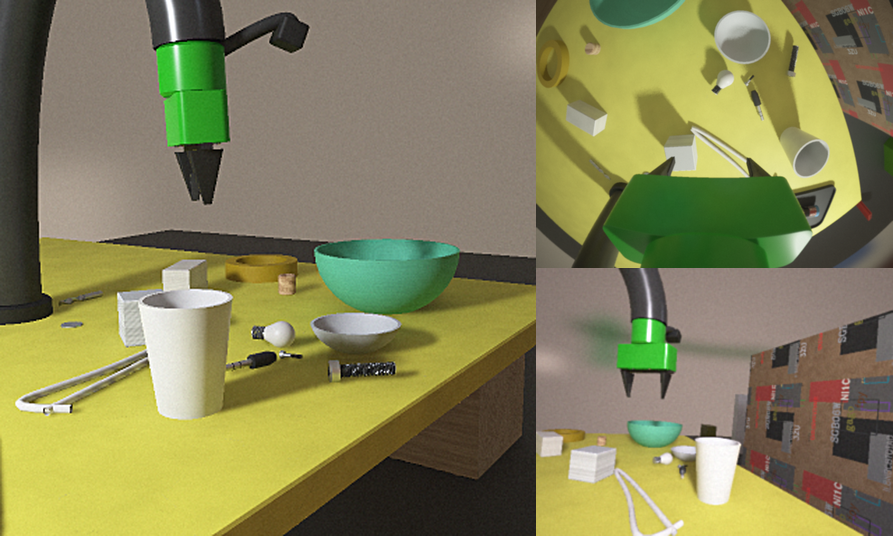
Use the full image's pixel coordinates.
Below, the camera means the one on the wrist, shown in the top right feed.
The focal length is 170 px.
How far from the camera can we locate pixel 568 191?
14.59 inches

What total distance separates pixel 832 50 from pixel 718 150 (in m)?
0.710

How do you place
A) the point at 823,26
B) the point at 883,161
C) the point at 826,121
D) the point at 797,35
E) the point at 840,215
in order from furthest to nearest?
1. the point at 883,161
2. the point at 823,26
3. the point at 840,215
4. the point at 826,121
5. the point at 797,35

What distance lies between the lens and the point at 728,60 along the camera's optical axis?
0.260 m

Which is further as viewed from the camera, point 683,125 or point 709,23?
point 683,125

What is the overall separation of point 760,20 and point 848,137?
0.329 metres

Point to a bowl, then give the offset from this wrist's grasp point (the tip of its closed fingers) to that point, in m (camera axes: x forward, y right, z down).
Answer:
(742, 37), offset (0.079, 0.049, -0.182)

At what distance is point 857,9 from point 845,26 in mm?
110

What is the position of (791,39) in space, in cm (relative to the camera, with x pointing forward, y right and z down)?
(24.4, 13.7, -16.7)

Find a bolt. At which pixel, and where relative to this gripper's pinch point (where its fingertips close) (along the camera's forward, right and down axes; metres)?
[749,80], offset (0.104, 0.061, -0.114)

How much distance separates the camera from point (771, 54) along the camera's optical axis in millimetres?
256

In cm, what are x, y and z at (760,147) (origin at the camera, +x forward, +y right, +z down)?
(32.1, 8.9, 2.7)

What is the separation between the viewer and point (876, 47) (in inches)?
12.46

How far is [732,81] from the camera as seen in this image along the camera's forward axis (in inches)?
10.00

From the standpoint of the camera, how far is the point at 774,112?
29.5cm

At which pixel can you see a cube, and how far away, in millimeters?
(682, 152), 267 millimeters

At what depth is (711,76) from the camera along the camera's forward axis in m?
0.269

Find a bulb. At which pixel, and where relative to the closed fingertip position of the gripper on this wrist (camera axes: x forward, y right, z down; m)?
[723,81], offset (0.086, 0.017, -0.106)

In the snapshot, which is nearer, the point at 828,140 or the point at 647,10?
the point at 647,10

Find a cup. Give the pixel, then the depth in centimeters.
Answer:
(808, 155), 28.1 centimeters

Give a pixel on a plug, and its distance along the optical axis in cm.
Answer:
[757,103], 27.5 cm

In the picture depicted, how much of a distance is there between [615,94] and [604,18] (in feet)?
0.466

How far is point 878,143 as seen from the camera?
3.562 ft
